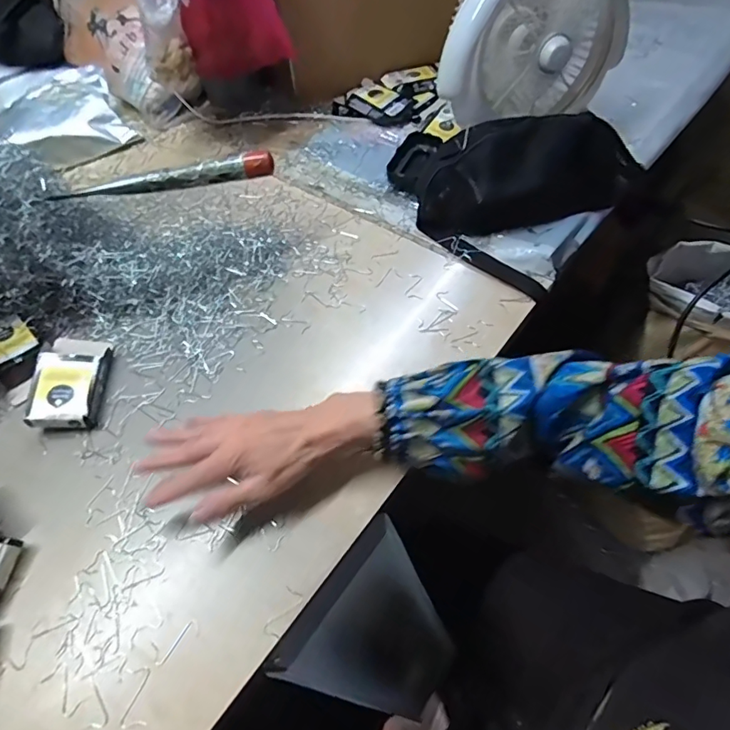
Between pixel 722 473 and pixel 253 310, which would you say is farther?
pixel 253 310

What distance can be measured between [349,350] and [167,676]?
31.9 centimetres

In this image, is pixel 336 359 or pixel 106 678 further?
pixel 336 359

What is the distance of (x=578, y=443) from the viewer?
340mm

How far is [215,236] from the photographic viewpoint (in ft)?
1.974

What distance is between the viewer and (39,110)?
2.269 feet

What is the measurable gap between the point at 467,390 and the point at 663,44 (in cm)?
91.9

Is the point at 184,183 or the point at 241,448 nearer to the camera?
the point at 241,448

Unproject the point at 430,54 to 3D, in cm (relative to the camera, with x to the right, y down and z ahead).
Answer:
(11.0, -52.2, 81.5)

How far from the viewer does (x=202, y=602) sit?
375mm

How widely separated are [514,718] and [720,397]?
439 mm

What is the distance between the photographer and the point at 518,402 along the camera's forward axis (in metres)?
0.343

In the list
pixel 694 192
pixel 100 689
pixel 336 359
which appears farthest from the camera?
pixel 694 192

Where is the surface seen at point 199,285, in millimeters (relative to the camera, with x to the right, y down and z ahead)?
(-189, -91, 552)

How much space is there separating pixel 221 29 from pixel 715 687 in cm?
80.5

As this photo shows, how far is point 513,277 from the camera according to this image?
1.812 feet

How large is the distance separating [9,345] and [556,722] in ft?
2.254

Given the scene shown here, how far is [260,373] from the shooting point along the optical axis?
499 mm

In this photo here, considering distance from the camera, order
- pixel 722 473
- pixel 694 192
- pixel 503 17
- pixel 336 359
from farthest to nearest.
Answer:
pixel 694 192 → pixel 503 17 → pixel 336 359 → pixel 722 473

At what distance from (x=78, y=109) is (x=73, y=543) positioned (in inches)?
24.83

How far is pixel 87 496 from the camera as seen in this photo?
42.9 cm

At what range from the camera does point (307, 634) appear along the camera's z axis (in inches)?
14.95

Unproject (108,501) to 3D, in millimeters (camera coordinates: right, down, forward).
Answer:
(-226, 120, 426)
